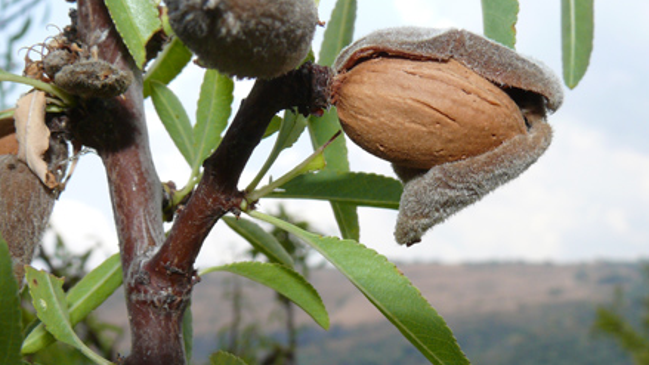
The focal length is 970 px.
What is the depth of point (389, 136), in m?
0.161
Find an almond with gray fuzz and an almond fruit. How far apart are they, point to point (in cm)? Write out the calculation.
Almond with gray fuzz: at (442, 116), depth ≈ 15.9 cm
Almond fruit: at (423, 111), depth ≈ 15.9 cm
Difference across the image ≈ 0.3 cm
Depth difference = 15.9 - 15.9 = 0.0 cm
Total distance = √(difference across the image² + depth difference²) = √(0.3² + 0.0²) = 0.3 cm
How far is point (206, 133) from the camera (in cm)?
19.9
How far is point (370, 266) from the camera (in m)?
0.166
